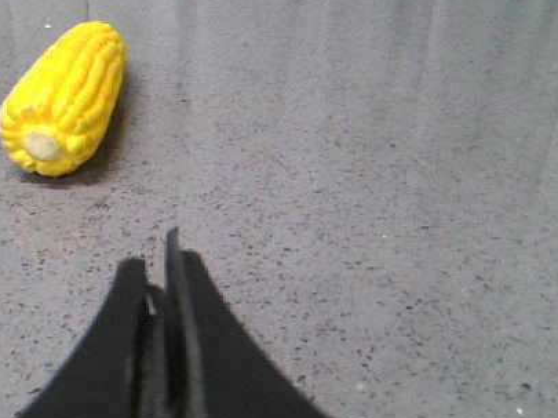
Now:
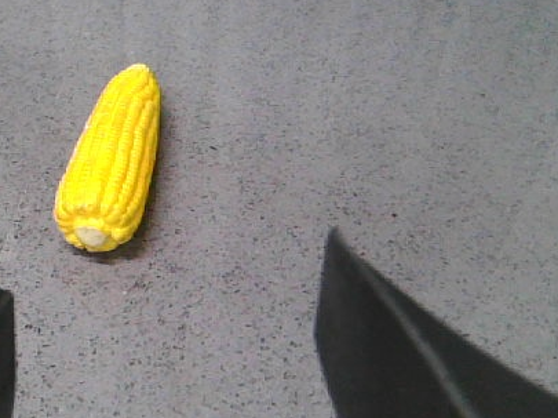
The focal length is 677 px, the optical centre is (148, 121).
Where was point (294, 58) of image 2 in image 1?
[268, 41]
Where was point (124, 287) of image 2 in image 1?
[82, 207]
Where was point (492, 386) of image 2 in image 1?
on the gripper
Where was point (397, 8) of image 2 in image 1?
[371, 9]
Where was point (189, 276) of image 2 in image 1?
[159, 197]
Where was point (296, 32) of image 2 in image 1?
[270, 24]
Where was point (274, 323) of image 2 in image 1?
[263, 232]
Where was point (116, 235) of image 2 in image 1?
[71, 145]
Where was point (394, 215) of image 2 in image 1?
[393, 146]
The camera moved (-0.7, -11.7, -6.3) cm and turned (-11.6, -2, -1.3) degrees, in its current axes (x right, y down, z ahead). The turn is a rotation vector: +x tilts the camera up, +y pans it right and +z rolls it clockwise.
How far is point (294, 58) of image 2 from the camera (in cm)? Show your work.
Same point in image 1: (268, 41)
Lens distortion: small
With the camera's turn undone = (268, 41) rotated by (11.6, 2, 1.3) degrees = (302, -101)
Parallax in y = -101 - 58 = -159 px
Pixels from centre = -101 - 121 = -222 px
Depth = (focal length * move down - pixels from centre * move ahead) / parallax = (677 * (-11.7) - (-222) * (-6.3)) / (-159) = (-7920.9 - 1398.6) / (-159) = -9319.5 / (-159) = 58.6 cm
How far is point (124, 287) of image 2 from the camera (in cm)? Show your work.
Same point in image 1: (82, 207)
Lens distortion: small
With the camera's turn undone = (82, 207) rotated by (11.6, 2, 1.3) degrees = (106, 68)
Parallax in y = 68 - 287 = -219 px
Pixels from centre = 68 - 121 = -53 px
Depth = (focal length * move down - pixels from centre * move ahead) / parallax = (677 * (-11.7) - (-53) * (-6.3)) / (-219) = (-7920.9 - 333.9) / (-219) = -8254.8 / (-219) = 37.7 cm
